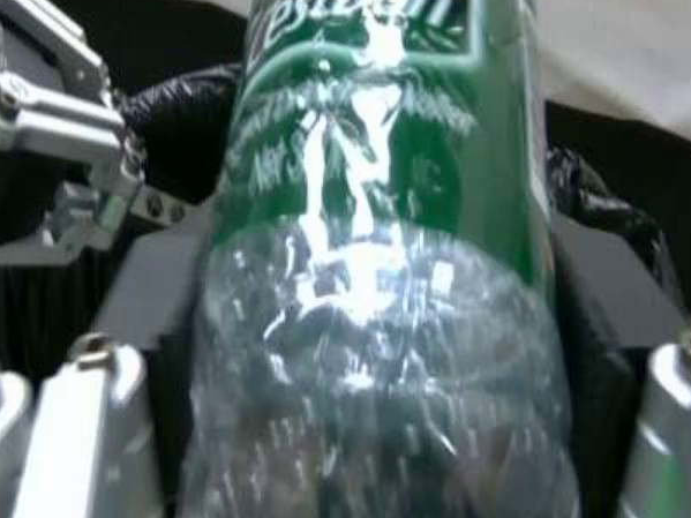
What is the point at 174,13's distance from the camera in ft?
1.511

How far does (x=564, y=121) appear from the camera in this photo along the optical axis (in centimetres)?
46.0

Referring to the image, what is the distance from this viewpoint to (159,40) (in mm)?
475

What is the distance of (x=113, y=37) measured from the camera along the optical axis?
1.574ft

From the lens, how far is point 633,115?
43.7 cm

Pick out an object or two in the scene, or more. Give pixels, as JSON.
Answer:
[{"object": "green label", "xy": [387, 57]}]
